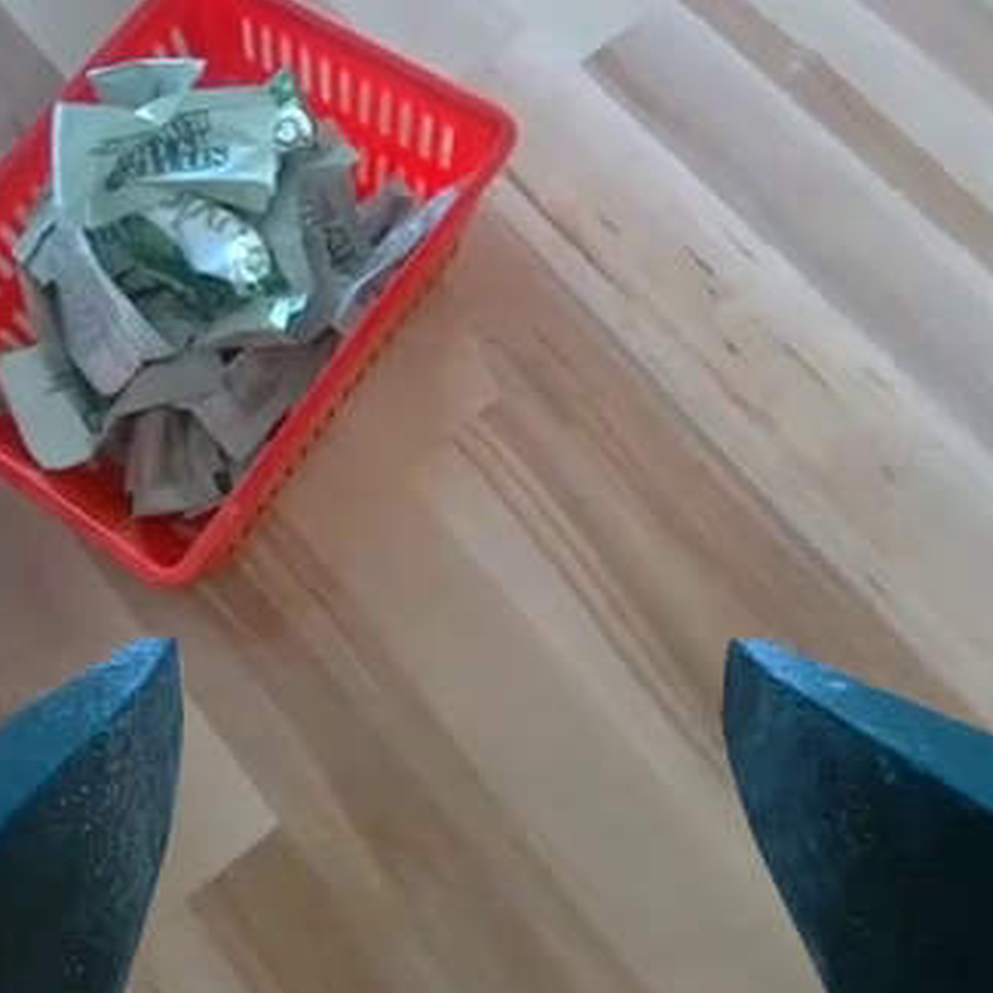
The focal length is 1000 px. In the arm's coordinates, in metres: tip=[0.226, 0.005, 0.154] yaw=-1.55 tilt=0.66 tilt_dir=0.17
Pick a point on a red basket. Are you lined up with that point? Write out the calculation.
Red basket: at (433, 136)
Spot straight below the gripper: (489, 751)
Error right in the picture ≈ -0.010 m
Error up in the picture ≈ 0.165 m
Picture right, in the arm's axes = (cos(yaw), sin(yaw)) = (cos(-1.55), sin(-1.55)) = (0.021, -1.000)
Picture up, in the arm's axes = (-sin(yaw), cos(yaw)) = (1.000, 0.021)
Move = error right × picture right + error up × picture up = -0.010 × (0.021, -1.000) + 0.165 × (1.000, 0.021) = (0.165, 0.013) m
New position = tip + move = (0.226, 0.005) + (0.165, 0.013) = (0.391, 0.018) m
Distance to move = √(0.165² + 0.013²) = 0.166 m
Lined up (within 0.02 m)? 0.166 ≥ 0.02, so no
